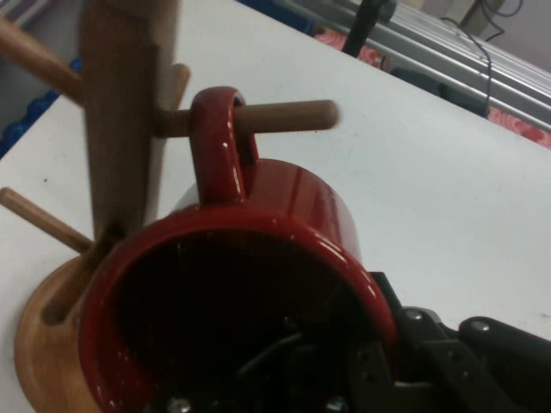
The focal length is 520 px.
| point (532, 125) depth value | 82 cm |
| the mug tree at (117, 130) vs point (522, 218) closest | the mug tree at (117, 130) |
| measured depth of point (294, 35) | 64 cm |
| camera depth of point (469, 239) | 54 cm |
